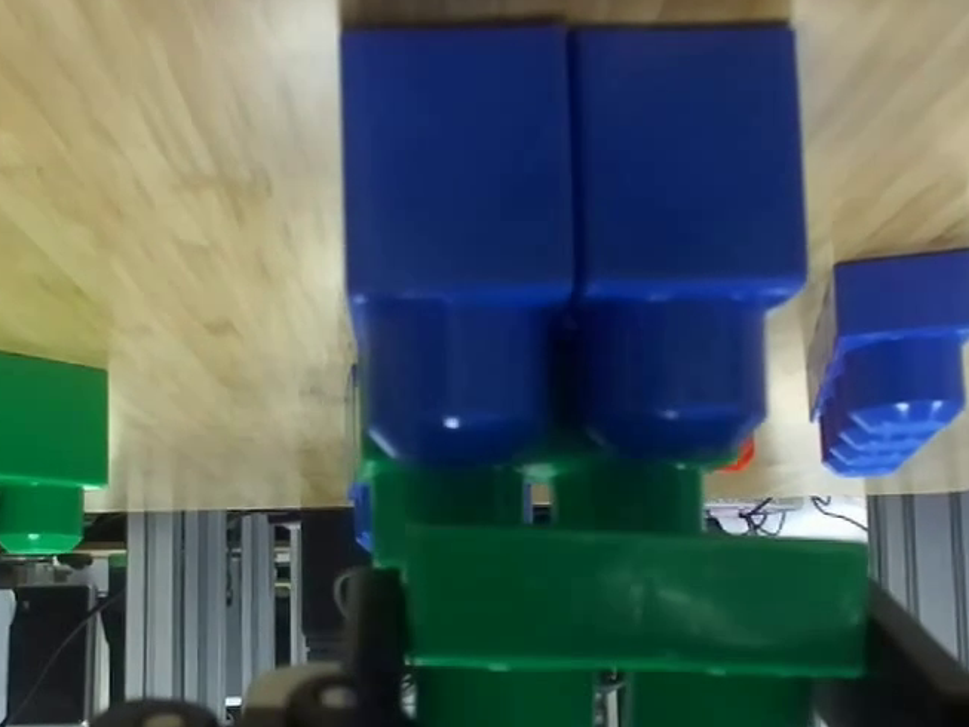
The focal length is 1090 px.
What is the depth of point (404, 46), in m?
0.144
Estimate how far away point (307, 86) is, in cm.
16.3
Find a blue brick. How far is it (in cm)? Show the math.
Position in the image: (459, 135)
Edge pixels: (454, 29), (465, 465)
Size in pixels = sqrt((465 - 454)^2 + (465 - 29)^2) = 436 px
Physical size ≈ 5.8 cm
Depth = focal length * physical size / size in pixels = 1090 * 5.8 / 436 = 14.5 cm
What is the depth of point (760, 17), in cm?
14.6
